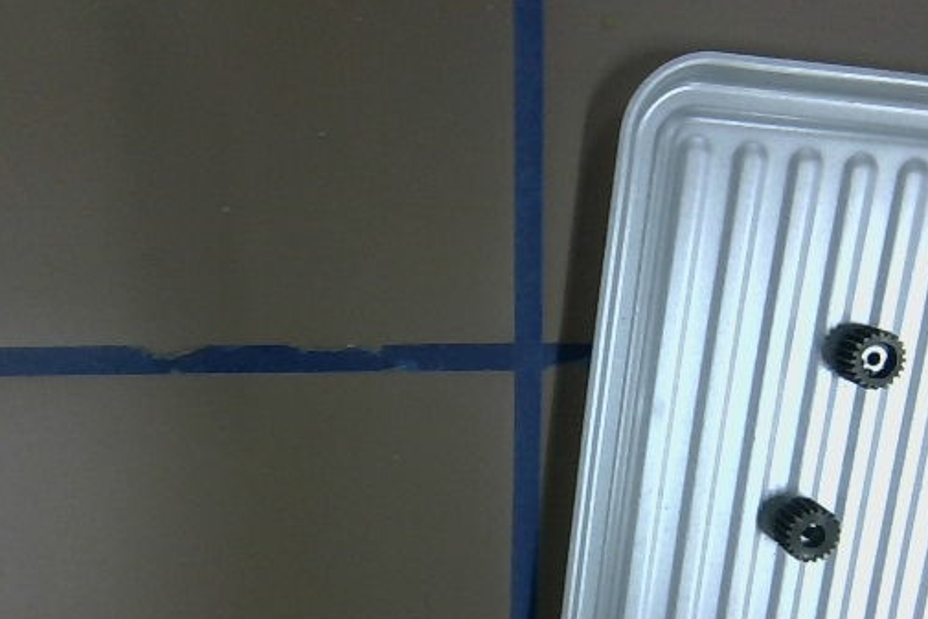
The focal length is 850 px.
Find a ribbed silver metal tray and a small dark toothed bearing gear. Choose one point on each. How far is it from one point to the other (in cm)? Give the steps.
Ribbed silver metal tray: at (800, 199), depth ≈ 30.5 cm
Small dark toothed bearing gear: at (866, 355), depth ≈ 31.2 cm
Gap in the image plane ≈ 6.2 cm
Depth gap = 31.2 - 30.5 = 0.7 cm
Total distance = √(gap in the image plane² + depth gap²) = √(6.2² + 0.7²) = 6.2 cm
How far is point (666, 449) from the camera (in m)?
0.32
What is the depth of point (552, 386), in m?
0.31
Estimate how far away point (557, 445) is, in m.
0.32
